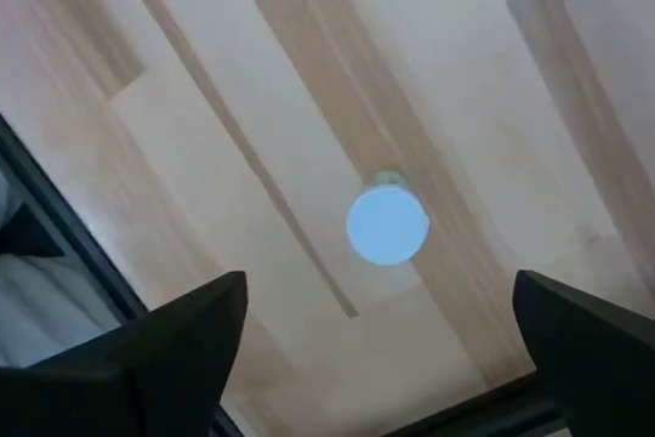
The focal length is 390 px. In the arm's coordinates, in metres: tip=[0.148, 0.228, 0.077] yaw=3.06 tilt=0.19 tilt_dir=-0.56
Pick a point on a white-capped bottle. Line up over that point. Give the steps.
White-capped bottle: at (387, 223)
Where the gripper would land: (387, 258)
Gap right in the image ≈ 0.000 m
Gap up in the image ≈ 0.011 m
Image right, in the arm's axes = (cos(yaw), sin(yaw)) = (cos(3.06), sin(3.06)) = (-0.997, 0.082)
Image up, in the arm's axes = (-sin(yaw), cos(yaw)) = (-0.082, -0.997)
Move = gap right × image right + gap up × image up = 0.000 × (-0.997, 0.082) + 0.011 × (-0.082, -0.997) = (-0.001, -0.011) m
Goal = tip + move = (0.148, 0.228) + (-0.001, -0.011) = (0.147, 0.217) m
Distance to move = √((-0.001)² + (-0.011)²) = 0.011 m
Lined up to begin with (within 0.02 m)? 0.011 < 0.02, so yes
